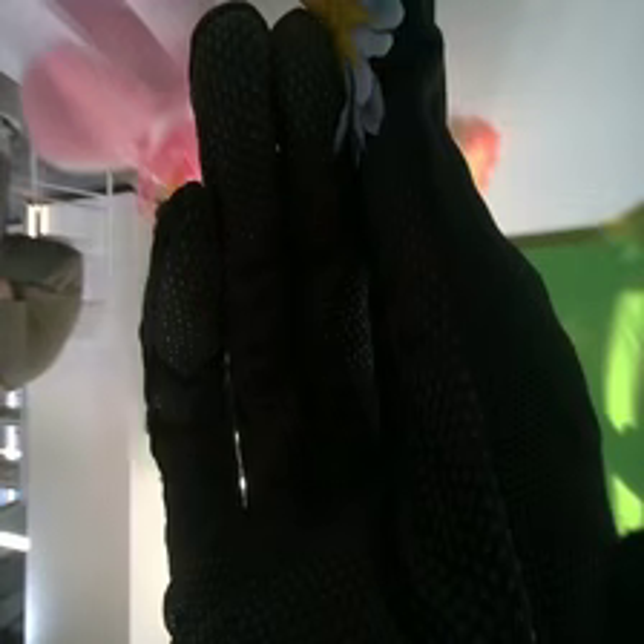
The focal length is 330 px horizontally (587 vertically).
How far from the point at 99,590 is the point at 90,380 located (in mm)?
937

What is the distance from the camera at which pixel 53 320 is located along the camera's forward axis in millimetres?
2079

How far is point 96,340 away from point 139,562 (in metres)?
1.048

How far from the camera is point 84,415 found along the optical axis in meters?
2.574

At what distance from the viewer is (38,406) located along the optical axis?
8.536ft

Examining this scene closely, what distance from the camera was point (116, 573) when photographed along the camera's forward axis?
8.332ft

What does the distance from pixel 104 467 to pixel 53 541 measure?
1.821 ft

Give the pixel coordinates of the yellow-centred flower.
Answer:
(378, 41)

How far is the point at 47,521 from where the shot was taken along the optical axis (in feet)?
8.501

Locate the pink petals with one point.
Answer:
(81, 107)

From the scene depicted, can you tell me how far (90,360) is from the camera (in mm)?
2574

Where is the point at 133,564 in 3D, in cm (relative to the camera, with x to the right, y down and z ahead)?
(-150.7, 108.7, 253.6)

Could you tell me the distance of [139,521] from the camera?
2.558 metres

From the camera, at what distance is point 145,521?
257.0 centimetres

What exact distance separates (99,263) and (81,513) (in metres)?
1.136

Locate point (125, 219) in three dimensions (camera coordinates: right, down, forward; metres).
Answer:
(-1.591, -0.447, 2.566)
